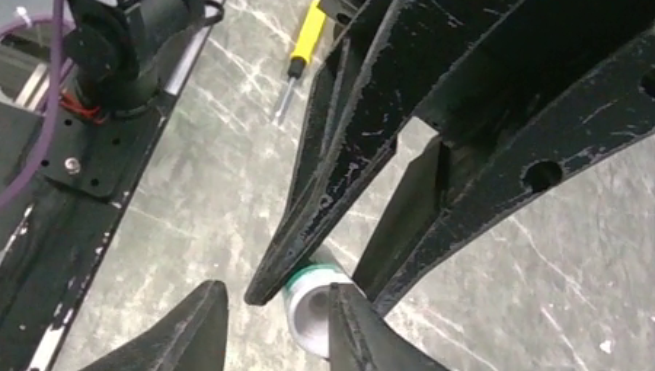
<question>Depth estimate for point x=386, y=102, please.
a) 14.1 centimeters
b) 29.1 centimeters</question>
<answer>a</answer>
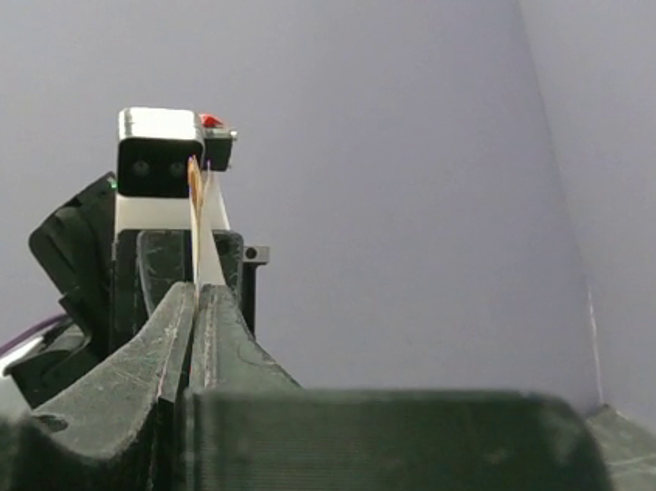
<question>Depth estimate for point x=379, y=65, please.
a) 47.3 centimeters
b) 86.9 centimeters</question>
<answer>b</answer>
